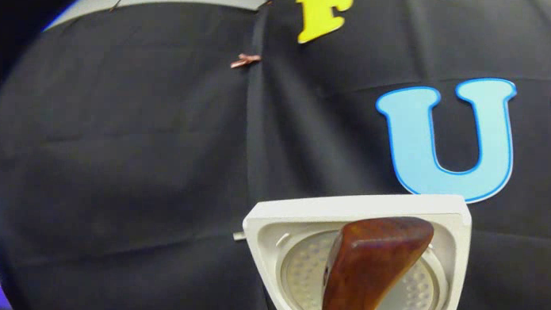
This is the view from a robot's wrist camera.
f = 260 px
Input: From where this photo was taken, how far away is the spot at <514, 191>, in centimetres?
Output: 34.4
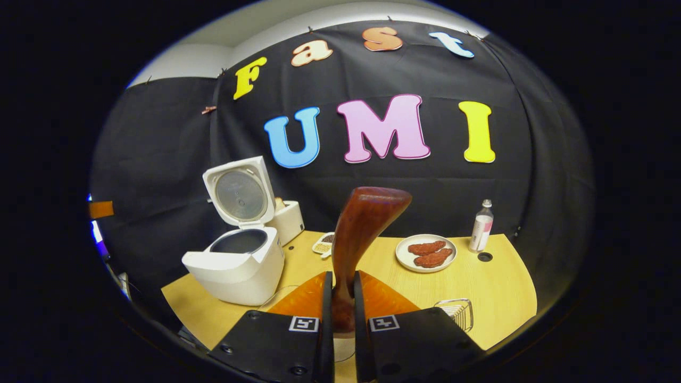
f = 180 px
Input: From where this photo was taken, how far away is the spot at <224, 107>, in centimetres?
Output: 78.7
